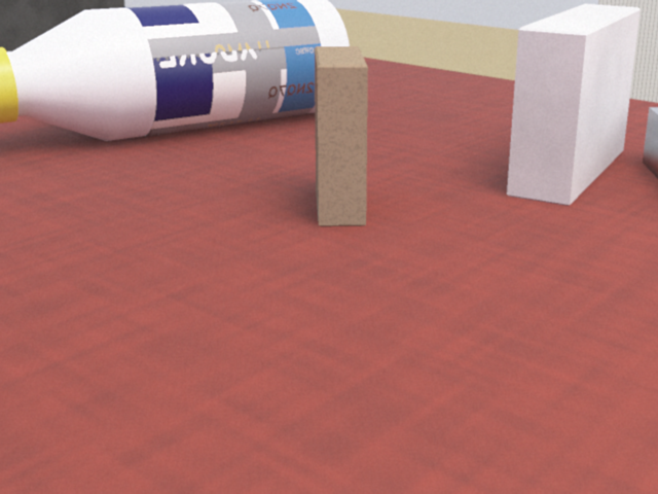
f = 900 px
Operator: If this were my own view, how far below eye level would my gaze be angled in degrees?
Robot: 22
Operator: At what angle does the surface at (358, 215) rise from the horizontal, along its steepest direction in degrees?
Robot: 90
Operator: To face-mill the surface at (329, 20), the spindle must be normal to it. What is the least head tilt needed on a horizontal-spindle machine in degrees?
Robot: 45
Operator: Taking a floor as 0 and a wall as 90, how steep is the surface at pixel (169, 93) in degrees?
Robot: 80
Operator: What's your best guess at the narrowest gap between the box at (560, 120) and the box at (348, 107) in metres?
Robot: 0.05
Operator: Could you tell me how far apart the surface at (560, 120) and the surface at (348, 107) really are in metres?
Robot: 0.08
